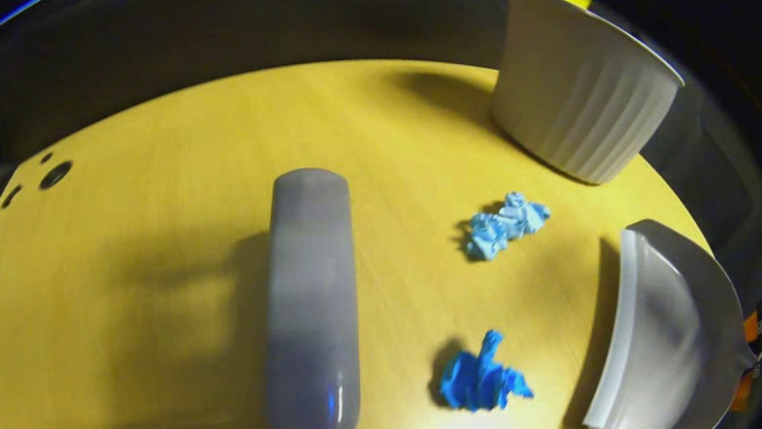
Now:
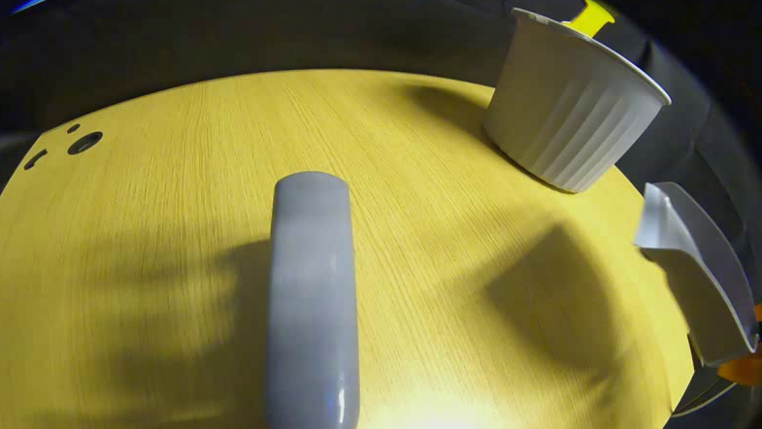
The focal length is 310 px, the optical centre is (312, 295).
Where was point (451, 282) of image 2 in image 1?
moved
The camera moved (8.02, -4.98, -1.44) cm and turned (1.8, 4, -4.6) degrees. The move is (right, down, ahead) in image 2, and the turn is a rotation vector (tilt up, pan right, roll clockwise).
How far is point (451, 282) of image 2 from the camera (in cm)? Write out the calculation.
Match in image 1: it moved, so can't triangulate
Estimated depth ≈ 19.7 cm
